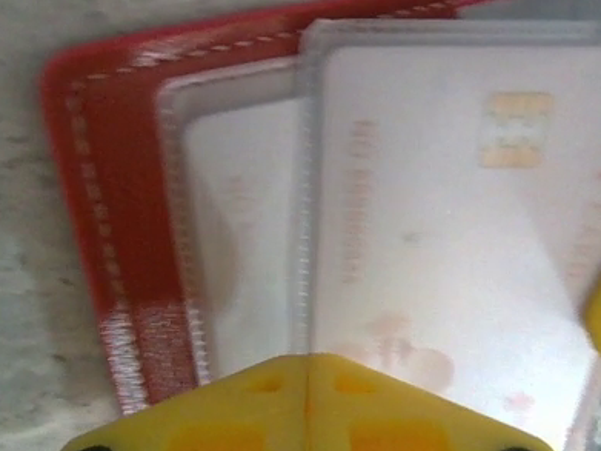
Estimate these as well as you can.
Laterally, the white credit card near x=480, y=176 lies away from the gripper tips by 0.023 meters to the right.
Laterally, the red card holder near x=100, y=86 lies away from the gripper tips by 0.024 meters to the left.
